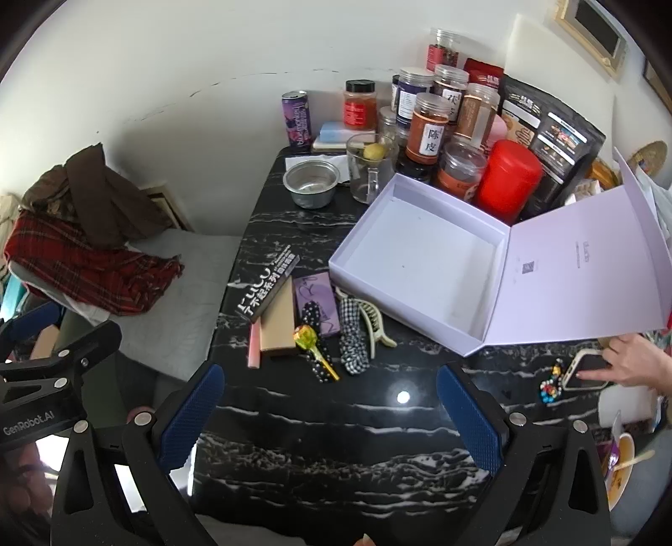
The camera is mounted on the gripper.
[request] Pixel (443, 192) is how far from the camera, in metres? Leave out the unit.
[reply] 0.387
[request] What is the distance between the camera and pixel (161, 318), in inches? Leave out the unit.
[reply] 26.4
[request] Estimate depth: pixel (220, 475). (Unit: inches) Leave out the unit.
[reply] 10.0
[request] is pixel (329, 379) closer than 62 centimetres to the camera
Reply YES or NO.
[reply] YES
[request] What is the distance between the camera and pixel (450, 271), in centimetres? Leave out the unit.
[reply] 37.7
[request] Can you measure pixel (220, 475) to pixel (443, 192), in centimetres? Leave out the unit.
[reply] 54.7
